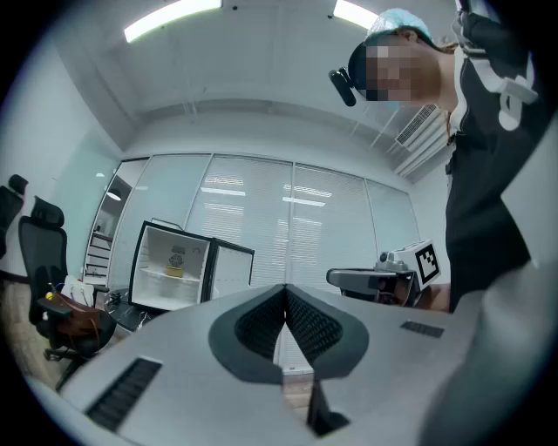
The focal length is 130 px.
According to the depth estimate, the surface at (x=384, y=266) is 0.21 metres from the camera.
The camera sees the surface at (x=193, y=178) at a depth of 1.42 metres.
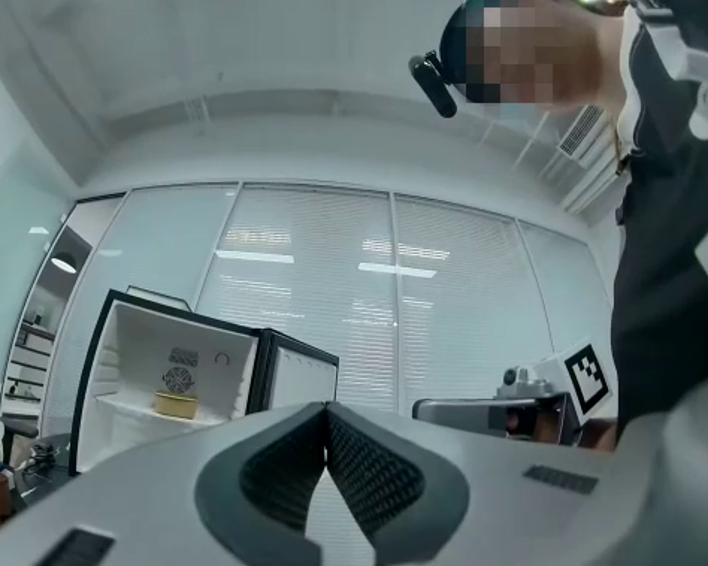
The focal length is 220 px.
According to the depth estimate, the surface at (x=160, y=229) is 1.24 metres from the camera.
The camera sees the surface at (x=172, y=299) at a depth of 0.48 metres.
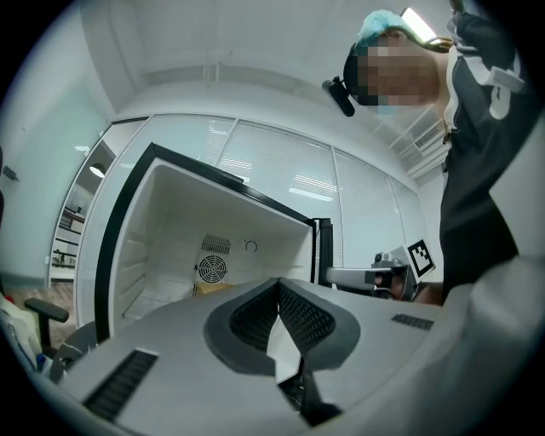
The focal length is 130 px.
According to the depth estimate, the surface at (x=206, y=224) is 0.37 metres from the camera.
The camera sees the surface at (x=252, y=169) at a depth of 1.00 metres.
